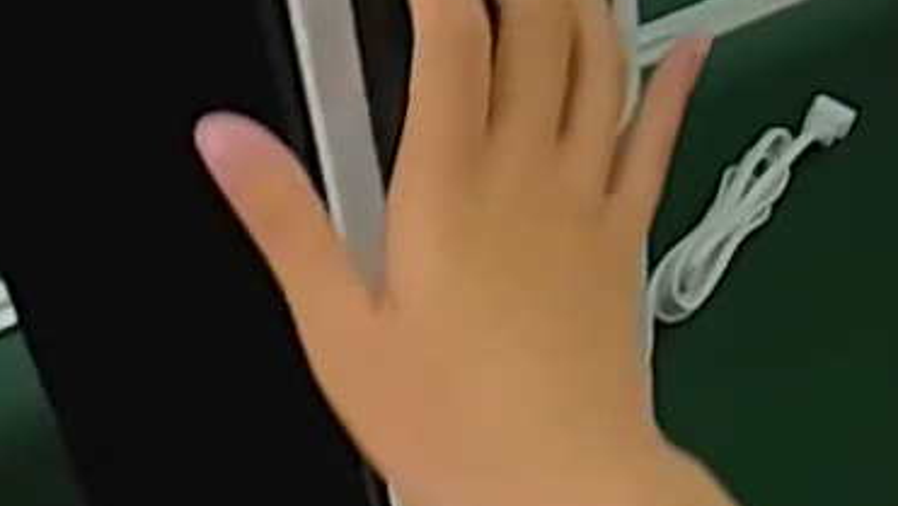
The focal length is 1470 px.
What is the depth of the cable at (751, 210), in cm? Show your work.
Edges: (834, 97), (651, 317)
True size: about 15.8 cm
Size in the image = sqrt((834 - 651)^2 + (317 - 97)^2) = 286 px
Distance = focal length * true size / size in the image = 1470 * 15.8 / 286 = 81.2 cm
